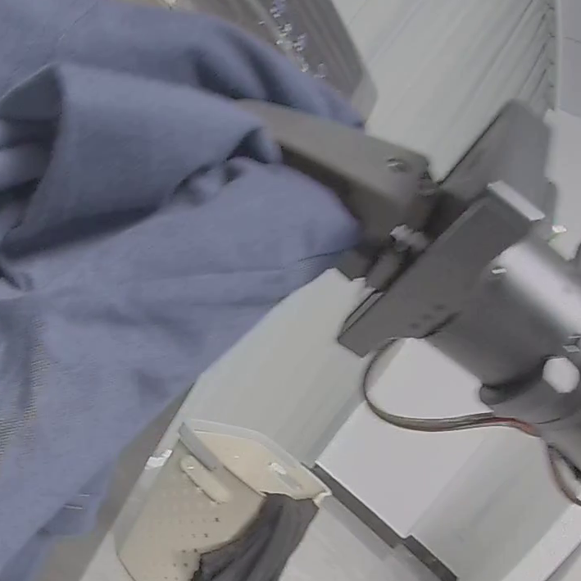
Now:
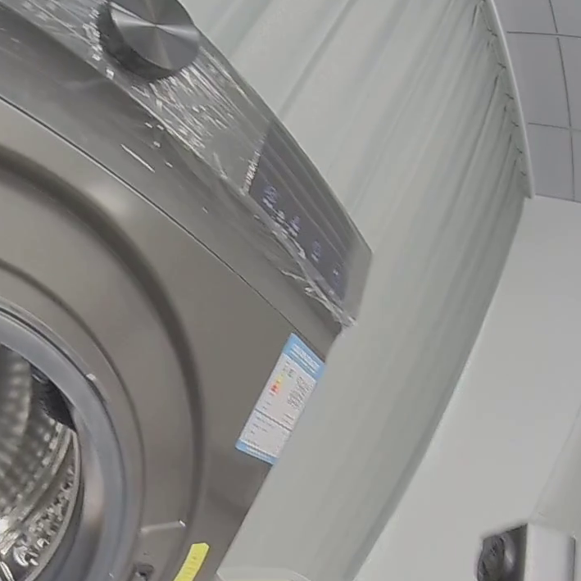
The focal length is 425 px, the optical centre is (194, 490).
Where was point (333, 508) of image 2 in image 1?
[305, 383]
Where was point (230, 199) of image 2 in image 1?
[236, 0]
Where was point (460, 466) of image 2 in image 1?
[437, 361]
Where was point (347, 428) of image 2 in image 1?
[329, 302]
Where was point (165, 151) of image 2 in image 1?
out of view
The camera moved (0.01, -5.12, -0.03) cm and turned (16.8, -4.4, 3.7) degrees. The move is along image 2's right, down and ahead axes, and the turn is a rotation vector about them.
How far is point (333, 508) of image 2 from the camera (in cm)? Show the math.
In image 1: (305, 383)
Lens distortion: small
Corrected for the turn = (305, 383) rotated by (-16.8, 4.4, -3.7) degrees = (333, 501)
Shift in y = 501 − 508 = -7 px, too small to triangulate
Estimated depth ≈ 184.2 cm
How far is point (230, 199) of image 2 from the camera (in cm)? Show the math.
In image 1: (236, 0)
Lens distortion: too large to triangulate
Estimated depth ≈ 24.1 cm
